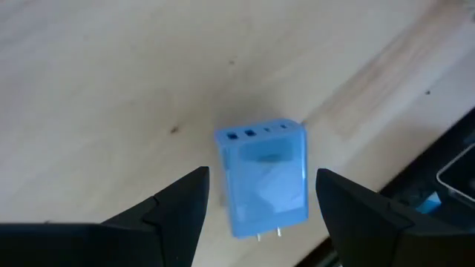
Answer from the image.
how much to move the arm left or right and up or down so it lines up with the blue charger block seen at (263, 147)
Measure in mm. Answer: 1 to the right, 11 up
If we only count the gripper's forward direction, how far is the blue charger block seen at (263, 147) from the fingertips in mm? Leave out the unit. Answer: 9
